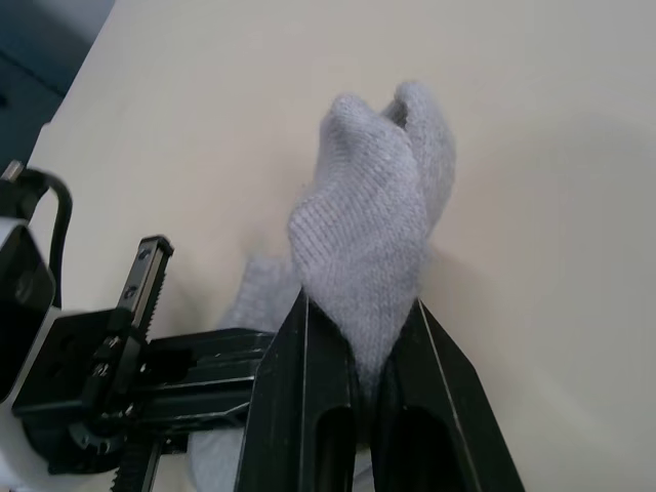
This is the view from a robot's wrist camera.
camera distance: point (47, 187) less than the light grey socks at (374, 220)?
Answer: Nope
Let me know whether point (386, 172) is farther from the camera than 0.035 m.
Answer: Yep
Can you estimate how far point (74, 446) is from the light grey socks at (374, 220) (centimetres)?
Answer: About 12.7 cm
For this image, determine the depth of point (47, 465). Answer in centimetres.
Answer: About 12.8 cm
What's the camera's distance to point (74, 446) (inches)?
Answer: About 4.9 in
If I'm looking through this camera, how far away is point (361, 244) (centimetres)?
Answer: About 6.4 cm
